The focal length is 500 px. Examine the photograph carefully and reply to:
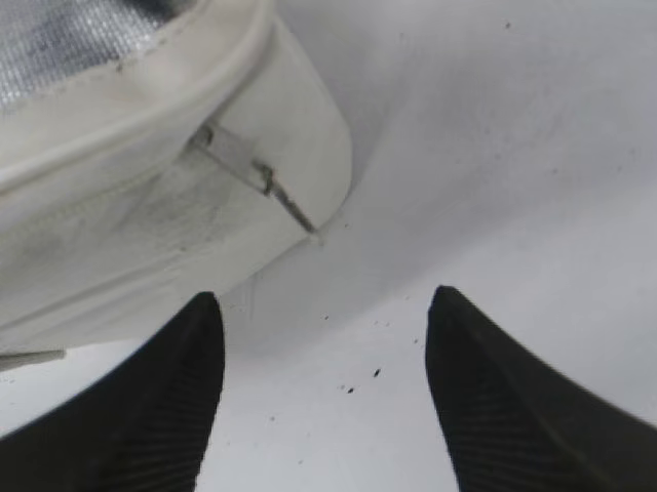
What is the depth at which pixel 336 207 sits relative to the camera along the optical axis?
0.206 m

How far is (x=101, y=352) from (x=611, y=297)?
0.673 ft

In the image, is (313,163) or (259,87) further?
(313,163)

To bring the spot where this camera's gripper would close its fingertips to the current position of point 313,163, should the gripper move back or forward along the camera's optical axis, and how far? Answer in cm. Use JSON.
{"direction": "forward", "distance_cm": 4.4}

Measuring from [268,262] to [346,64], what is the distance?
0.303ft

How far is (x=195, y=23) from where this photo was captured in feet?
0.309

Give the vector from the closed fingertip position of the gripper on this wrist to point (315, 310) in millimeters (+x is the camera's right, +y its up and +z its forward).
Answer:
(-5, -8, 84)

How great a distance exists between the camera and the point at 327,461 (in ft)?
0.639

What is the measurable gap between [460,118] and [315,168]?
0.073 metres

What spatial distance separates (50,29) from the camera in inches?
3.93

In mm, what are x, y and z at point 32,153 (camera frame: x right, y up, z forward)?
(-51, 13, 87)

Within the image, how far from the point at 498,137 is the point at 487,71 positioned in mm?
29

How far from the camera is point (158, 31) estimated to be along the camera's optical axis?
3.74 inches

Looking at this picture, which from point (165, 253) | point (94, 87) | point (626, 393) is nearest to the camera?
point (94, 87)

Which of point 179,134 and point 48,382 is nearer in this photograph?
point 179,134

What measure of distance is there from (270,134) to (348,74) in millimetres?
101

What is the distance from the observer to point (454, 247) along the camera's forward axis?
199mm

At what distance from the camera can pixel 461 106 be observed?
0.679ft

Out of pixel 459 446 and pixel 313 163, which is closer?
pixel 459 446

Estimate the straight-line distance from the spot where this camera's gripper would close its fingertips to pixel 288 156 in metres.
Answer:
0.054

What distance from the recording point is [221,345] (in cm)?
11.9

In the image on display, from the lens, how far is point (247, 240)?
0.563ft

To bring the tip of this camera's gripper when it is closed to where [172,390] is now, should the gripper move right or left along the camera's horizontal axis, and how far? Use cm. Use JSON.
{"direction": "left", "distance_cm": 2.6}

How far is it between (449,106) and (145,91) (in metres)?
0.145

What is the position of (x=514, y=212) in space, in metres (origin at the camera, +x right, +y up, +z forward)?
(0.072, 0.006, 0.197)

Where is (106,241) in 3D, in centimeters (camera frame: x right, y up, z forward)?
(-5.2, -0.3, 11.7)

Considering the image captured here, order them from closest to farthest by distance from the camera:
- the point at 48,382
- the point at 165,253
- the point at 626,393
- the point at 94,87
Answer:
the point at 94,87, the point at 165,253, the point at 626,393, the point at 48,382
